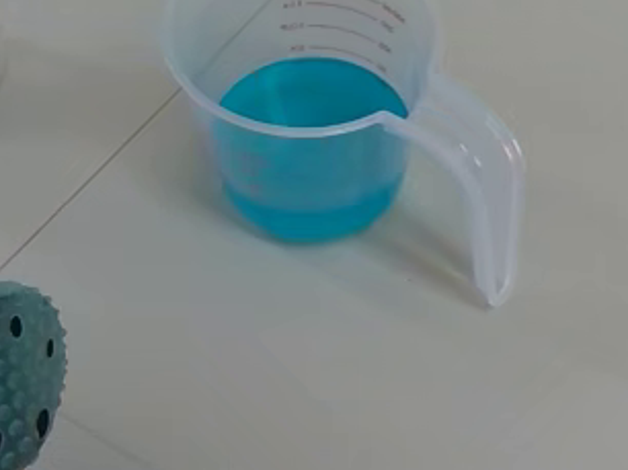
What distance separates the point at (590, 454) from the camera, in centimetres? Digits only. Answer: 27.1
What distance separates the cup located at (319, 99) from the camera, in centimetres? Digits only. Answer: 33.8
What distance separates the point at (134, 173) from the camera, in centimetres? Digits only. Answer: 35.4
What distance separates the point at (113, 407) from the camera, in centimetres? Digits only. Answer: 30.1
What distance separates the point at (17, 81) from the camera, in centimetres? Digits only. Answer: 38.9
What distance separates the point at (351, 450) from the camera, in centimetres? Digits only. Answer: 28.2
